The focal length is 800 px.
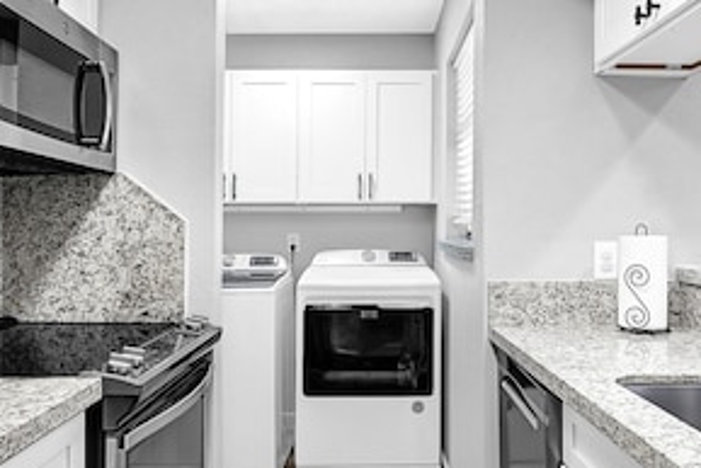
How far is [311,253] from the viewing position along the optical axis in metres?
4.67

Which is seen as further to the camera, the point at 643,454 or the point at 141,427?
the point at 141,427

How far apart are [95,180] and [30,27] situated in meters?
0.79

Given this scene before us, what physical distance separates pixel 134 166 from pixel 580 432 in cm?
160

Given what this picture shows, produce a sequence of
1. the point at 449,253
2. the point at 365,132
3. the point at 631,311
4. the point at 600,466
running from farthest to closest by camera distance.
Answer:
the point at 365,132 → the point at 449,253 → the point at 631,311 → the point at 600,466

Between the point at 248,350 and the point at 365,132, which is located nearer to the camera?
the point at 248,350

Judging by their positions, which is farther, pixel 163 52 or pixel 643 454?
pixel 163 52

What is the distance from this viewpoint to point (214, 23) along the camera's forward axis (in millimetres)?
2545

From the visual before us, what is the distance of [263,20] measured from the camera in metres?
4.34

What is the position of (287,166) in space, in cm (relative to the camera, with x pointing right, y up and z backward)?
(-34, 37, -431)

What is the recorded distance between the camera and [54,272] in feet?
8.29

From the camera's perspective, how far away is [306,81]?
4305mm

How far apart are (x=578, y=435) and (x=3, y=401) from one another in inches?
43.1

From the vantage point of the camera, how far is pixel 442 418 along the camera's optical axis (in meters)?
3.69

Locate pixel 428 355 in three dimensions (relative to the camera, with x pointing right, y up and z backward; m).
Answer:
(0.35, -0.54, -3.54)

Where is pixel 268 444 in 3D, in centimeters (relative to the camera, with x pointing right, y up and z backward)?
(-36, -94, -357)

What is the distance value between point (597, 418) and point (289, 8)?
3170 millimetres

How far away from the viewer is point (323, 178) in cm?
430

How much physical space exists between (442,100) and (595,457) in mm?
2919

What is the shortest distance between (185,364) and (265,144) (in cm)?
240

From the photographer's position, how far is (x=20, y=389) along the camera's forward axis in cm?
148

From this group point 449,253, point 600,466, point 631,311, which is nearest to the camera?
point 600,466

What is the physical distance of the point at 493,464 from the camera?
2.53 m
